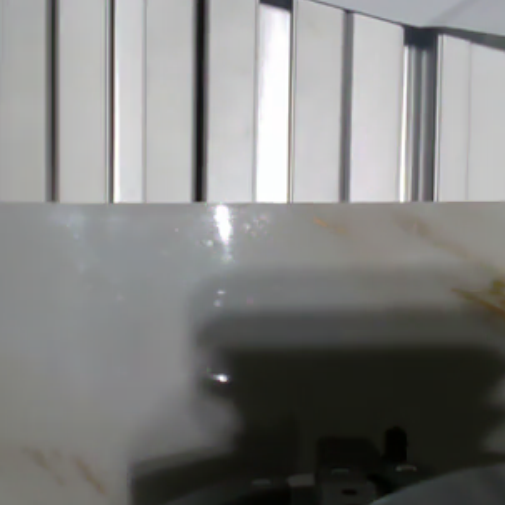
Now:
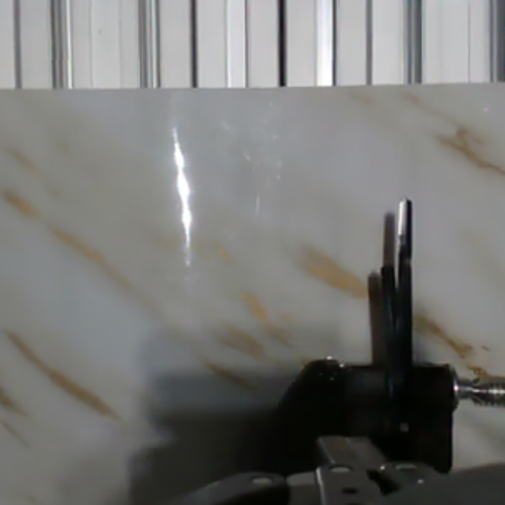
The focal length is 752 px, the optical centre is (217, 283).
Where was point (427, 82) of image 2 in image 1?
[444, 195]
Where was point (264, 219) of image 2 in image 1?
[165, 420]
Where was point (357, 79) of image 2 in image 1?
[325, 189]
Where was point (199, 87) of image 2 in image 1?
[60, 201]
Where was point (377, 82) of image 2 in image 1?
[359, 194]
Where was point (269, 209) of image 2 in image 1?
[173, 404]
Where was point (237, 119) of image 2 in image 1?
[123, 254]
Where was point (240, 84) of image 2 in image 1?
[130, 196]
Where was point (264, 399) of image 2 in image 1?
out of view
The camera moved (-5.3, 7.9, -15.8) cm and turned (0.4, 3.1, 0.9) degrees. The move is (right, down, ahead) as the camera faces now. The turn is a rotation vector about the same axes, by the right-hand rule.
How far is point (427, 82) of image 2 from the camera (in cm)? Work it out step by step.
Match in image 1: (444, 195)
Lens distortion: small
With the camera's turn undone = (444, 195) rotated by (-0.4, -3.1, -0.9) degrees = (399, 198)
Shift in y = 198 − 82 = 116 px
Pixels from centre = 198 − 283 = -85 px
Depth = (focal length × move down − pixels from centre × move ahead) ÷ shift = (752 × 7.9 − (-85) × (-15.8)) ÷ 116 = (5940.8 − 1343) ÷ 116 = 4597.8 ÷ 116 = 39.6 cm
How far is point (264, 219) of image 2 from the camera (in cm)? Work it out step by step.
Match in image 1: (165, 420)
Lens distortion: small
With the camera's turn undone = (165, 420) rotated by (-0.4, -3.1, -0.9) degrees = (126, 427)
Shift in y = 427 − 219 = 208 px
Pixels from centre = 427 − 283 = 144 px
Depth = (focal length × move down − pixels from centre × move ahead) ÷ shift = (752 × 7.9 − 144 × (-15.8)) ÷ 208 = (5940.8 − (-2275.2)) ÷ 208 = 8216 ÷ 208 = 39.5 cm
